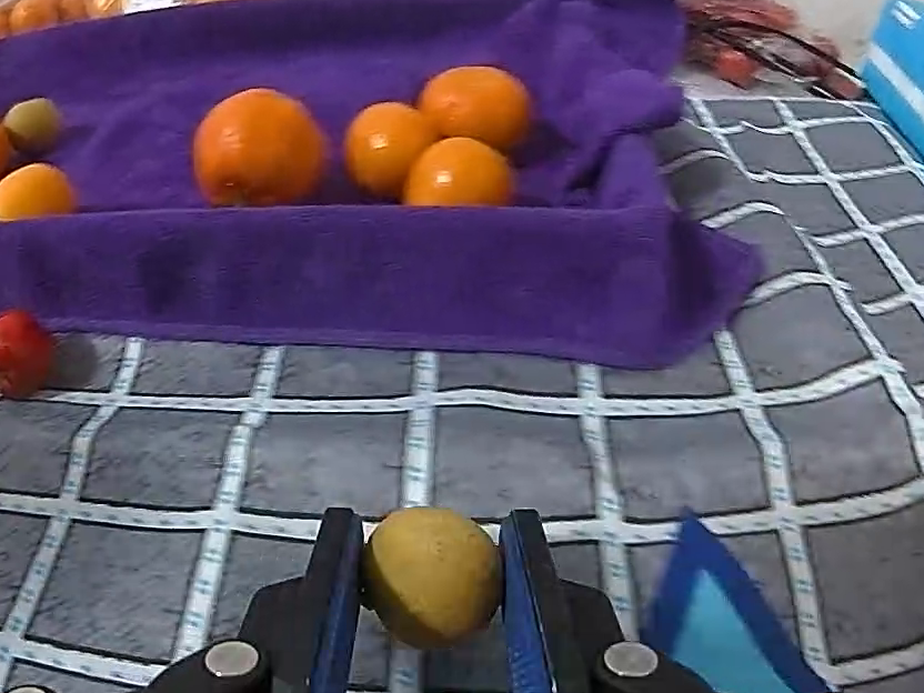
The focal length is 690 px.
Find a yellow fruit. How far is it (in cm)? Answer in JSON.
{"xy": [432, 576], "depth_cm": 10.3}
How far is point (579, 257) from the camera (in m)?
0.166
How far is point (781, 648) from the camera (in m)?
0.119
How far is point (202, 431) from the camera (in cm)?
16.2
